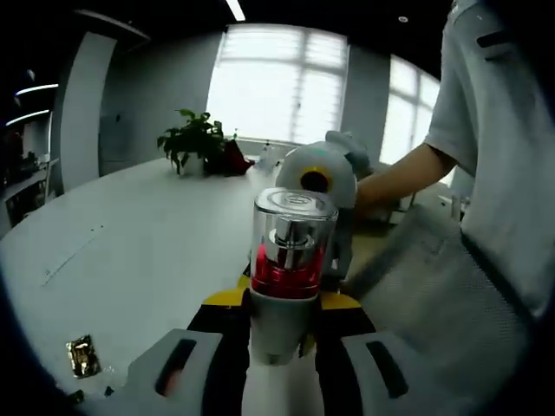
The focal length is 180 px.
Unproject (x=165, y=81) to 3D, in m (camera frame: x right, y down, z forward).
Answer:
(-1.700, -1.860, 1.799)

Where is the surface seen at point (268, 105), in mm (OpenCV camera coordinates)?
(-165, -1326, 2111)

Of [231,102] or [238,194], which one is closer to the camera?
[238,194]

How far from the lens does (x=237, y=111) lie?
2.13 meters

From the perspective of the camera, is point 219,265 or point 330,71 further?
point 330,71

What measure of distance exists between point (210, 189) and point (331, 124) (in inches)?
80.44

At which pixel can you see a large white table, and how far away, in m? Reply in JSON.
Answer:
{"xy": [130, 234], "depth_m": 0.332}

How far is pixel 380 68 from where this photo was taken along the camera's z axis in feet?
5.80

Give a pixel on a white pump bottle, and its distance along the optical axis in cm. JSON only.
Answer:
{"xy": [286, 286], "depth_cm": 8.3}

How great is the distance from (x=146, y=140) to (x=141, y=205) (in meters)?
2.49

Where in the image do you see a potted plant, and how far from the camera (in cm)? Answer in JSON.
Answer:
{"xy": [195, 139], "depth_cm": 76.6}

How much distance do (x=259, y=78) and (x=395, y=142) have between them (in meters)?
2.11

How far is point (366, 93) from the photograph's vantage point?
1953mm

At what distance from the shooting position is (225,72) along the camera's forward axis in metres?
1.91

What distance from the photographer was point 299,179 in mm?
150

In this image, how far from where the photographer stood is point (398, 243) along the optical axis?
0.793 ft

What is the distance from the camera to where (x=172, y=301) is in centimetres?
21.7

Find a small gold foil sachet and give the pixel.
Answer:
(83,355)

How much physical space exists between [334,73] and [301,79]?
474 millimetres

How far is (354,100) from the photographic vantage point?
2012 millimetres

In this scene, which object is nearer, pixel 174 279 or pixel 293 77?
pixel 174 279
